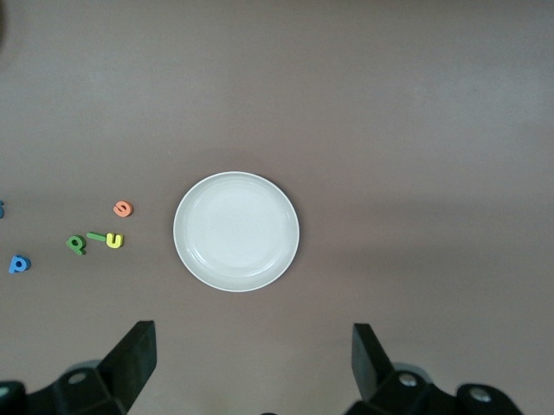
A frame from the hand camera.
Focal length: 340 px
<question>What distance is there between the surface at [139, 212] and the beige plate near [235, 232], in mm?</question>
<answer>160 mm</answer>
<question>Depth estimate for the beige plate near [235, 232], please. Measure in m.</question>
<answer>0.55 m</answer>
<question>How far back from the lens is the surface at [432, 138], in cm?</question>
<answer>52 cm</answer>
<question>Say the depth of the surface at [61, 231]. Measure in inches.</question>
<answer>22 in</answer>
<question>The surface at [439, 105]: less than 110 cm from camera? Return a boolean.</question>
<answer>true</answer>
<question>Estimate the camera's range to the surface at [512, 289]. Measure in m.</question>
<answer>0.58 m</answer>
